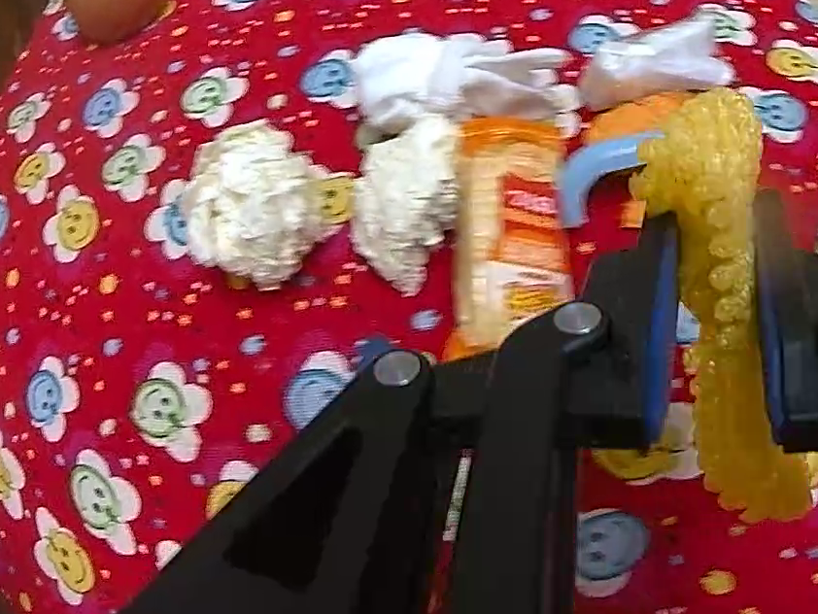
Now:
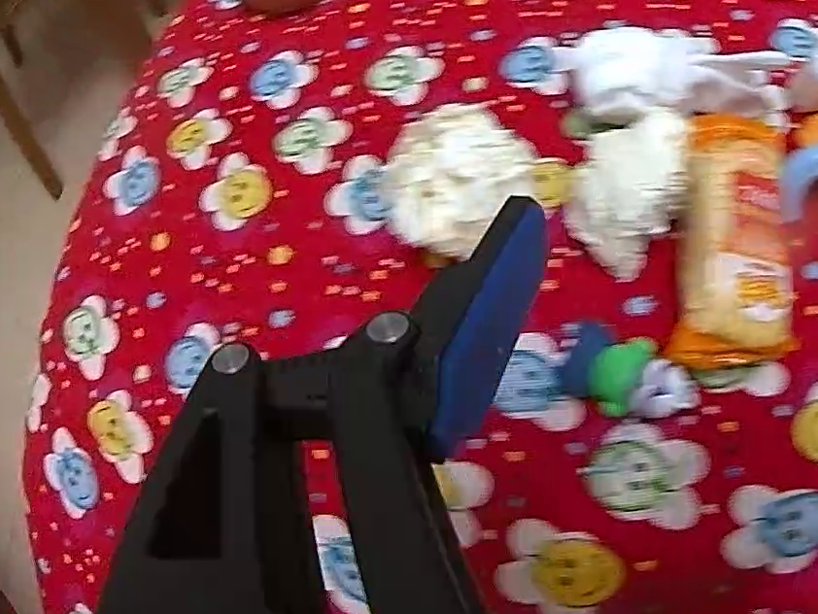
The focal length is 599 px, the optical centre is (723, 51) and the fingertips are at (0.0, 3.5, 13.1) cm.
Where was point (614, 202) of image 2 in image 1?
[384, 213]
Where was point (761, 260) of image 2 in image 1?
[534, 269]
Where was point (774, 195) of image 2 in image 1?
[548, 199]
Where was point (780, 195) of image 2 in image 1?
[557, 199]
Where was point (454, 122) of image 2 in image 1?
[240, 140]
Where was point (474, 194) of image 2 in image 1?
[250, 211]
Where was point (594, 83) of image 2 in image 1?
[373, 92]
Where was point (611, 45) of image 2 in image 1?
[393, 52]
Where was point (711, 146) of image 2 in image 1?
[482, 150]
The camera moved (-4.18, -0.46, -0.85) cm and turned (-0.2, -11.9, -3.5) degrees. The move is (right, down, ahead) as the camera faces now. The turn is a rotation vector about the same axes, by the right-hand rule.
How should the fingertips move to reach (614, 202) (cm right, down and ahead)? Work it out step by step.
Same point in image 1: (384, 213)
Lens distortion: too large to triangulate
Estimated depth: about 20.6 cm
Right of the camera: about -3.9 cm
Down from the camera: about 5.4 cm
From the fingertips = (right, down, depth) - fingertips = (-3.9, 5.4, 20.6) - (0.0, 3.5, 13.1) = (-3.9, 1.9, 7.5) cm
If I closed now, would that point be between the fingertips? no
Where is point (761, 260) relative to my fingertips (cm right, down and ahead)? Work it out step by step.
Same point in image 1: (534, 269)
Lens distortion: too large to triangulate
Estimated depth: about 20.1 cm
Right of the camera: about 1.3 cm
Down from the camera: about 7.4 cm
From the fingertips = (right, down, depth) - fingertips = (1.3, 7.4, 20.1) - (0.0, 3.5, 13.1) = (1.3, 3.9, 7.0) cm
If I closed now, would that point be between the fingertips? no
